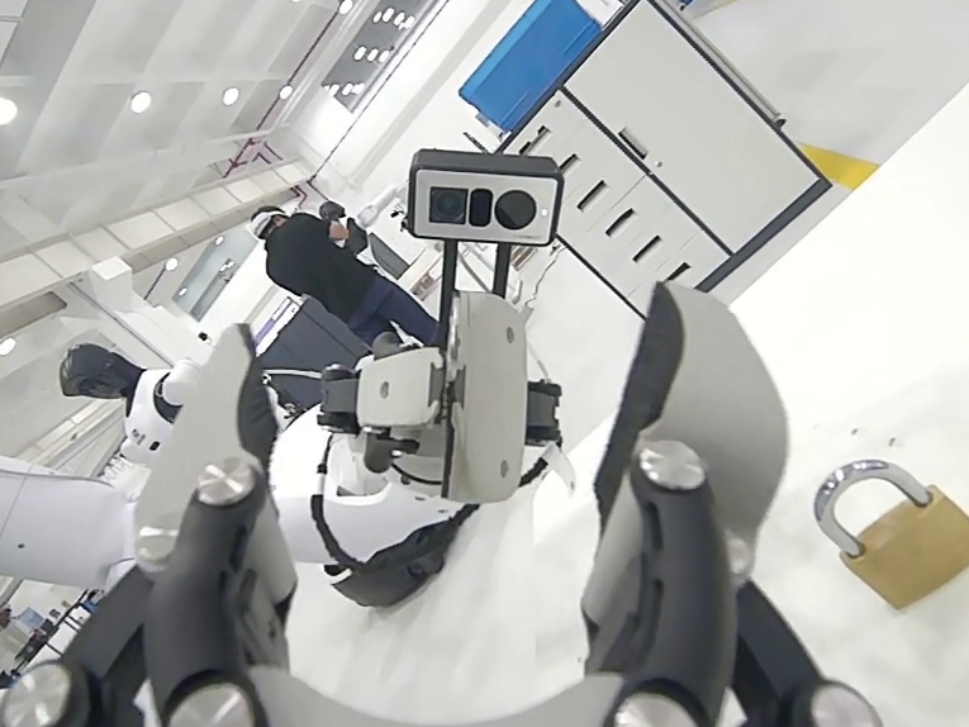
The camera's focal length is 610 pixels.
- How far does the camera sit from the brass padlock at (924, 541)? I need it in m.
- Approx. 0.220 meters.
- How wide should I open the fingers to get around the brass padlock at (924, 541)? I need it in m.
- Approx. 0.058 meters.
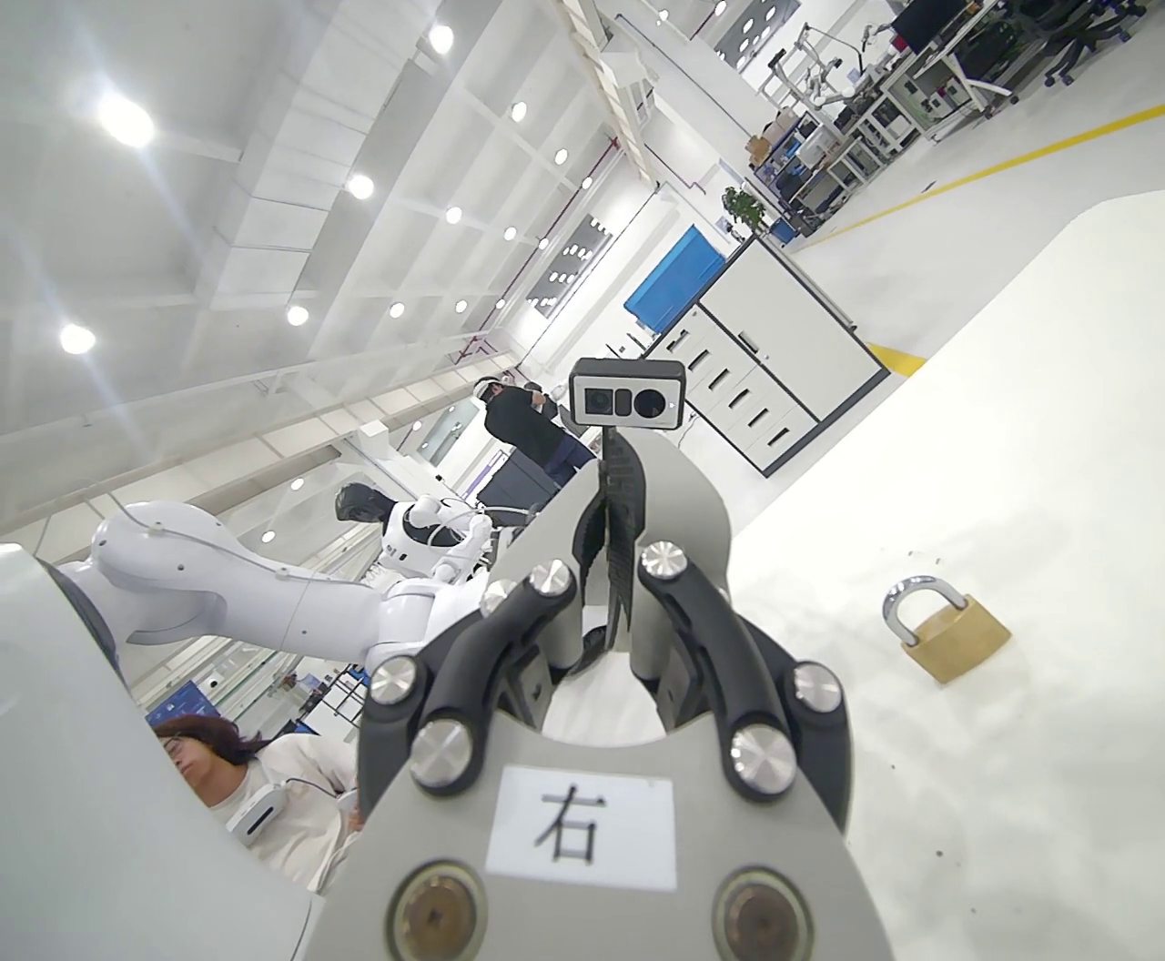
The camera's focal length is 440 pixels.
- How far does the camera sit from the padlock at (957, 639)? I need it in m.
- Approx. 0.218 meters.
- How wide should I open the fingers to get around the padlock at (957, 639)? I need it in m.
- Approx. 0.042 meters.
